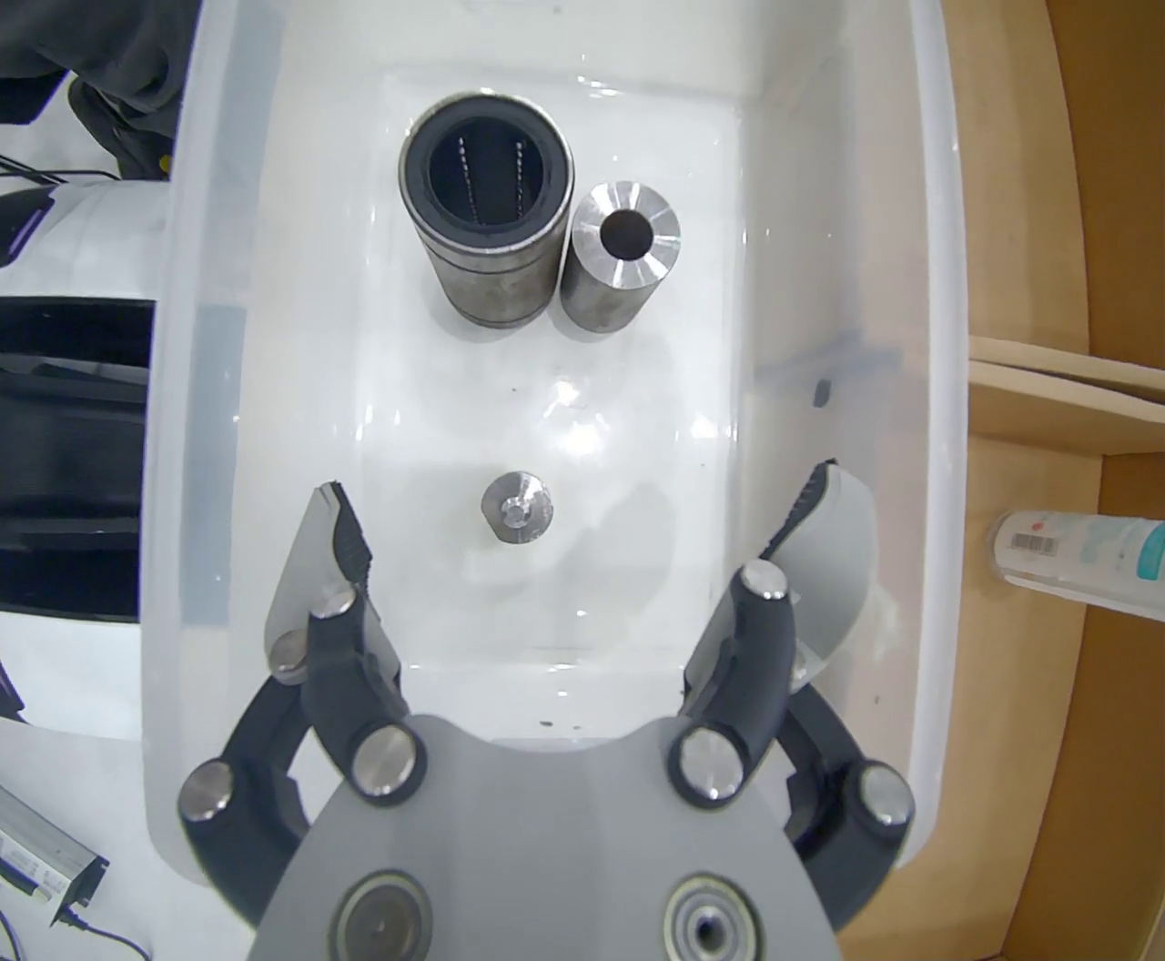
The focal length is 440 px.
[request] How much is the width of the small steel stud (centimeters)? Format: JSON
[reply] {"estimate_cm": 2.3}
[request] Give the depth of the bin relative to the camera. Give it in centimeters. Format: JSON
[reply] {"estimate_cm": 10.9}
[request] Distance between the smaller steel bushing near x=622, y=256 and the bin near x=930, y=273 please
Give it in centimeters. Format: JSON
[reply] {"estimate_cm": 9.5}
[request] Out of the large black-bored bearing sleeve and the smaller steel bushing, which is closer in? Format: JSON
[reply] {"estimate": "large black-bored bearing sleeve"}
